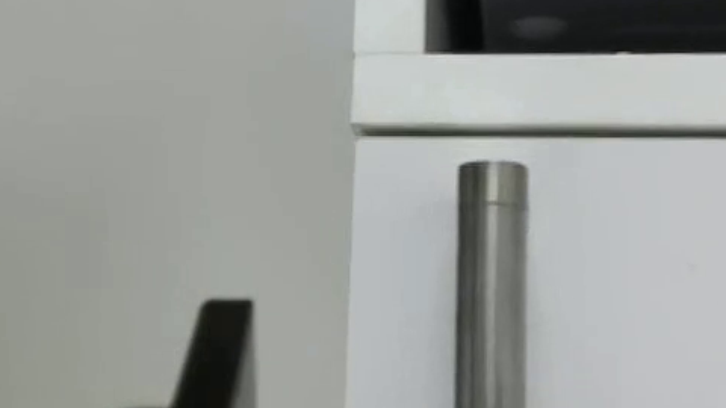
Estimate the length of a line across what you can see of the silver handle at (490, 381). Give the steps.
Actual size ~ 1.6 cm
Edges: (453, 381), (526, 381)
Apparent size = 526 - 453 = 73 px
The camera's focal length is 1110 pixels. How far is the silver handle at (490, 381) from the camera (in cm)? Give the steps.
Distance from the camera = focal length * actual size / apparent size = 1110 * 1.6 / 73 = 24.3 cm
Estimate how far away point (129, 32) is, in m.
0.70
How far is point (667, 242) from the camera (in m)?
0.27
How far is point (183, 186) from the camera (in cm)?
67.3
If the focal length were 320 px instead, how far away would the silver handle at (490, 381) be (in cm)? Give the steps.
Distance from the camera = focal length * actual size / apparent size = 320 * 1.6 / 73 = 7.0 cm
